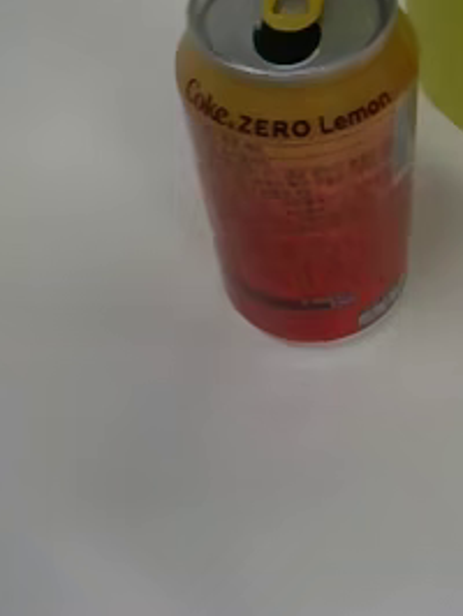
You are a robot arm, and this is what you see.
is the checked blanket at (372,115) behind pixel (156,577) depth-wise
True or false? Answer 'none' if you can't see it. none
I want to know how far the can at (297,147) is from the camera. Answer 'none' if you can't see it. Around 224 mm
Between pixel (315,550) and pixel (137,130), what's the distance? Around 193 mm
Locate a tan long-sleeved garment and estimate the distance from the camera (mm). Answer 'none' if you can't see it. none
